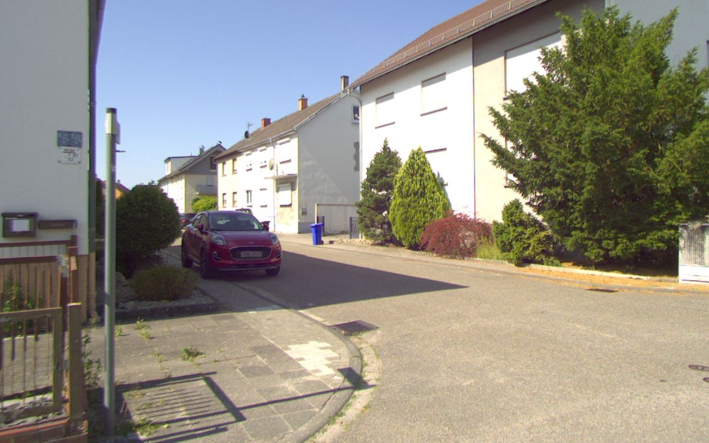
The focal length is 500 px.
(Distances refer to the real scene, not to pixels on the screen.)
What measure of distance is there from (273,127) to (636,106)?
32.1 metres

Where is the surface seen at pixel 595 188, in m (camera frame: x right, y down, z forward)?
(4.90, -0.64, 9.91)

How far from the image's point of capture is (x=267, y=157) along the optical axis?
3602 cm

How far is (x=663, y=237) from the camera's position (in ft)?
32.4

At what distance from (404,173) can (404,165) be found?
39cm

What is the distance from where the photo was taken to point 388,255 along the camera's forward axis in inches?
656

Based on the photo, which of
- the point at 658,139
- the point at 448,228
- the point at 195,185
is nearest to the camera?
the point at 658,139

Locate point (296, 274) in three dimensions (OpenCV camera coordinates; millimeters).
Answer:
(-1356, 1194, 11845)

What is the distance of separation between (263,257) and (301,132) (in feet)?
68.4

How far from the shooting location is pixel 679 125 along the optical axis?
31.0ft

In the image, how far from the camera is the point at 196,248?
12548 millimetres

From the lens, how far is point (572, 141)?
401 inches

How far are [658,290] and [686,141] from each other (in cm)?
262

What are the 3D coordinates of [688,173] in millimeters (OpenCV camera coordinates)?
(6170, -856, 8942)

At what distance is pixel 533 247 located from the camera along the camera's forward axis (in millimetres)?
12617

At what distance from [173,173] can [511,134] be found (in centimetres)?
6188

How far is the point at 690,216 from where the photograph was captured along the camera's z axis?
452 inches

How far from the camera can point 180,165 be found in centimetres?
7701

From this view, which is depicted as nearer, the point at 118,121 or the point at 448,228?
the point at 118,121

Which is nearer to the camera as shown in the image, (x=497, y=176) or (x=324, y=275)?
(x=324, y=275)

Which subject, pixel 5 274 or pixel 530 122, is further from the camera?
pixel 530 122

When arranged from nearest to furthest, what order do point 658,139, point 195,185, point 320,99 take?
point 658,139 → point 320,99 → point 195,185

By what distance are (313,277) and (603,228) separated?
6441 mm
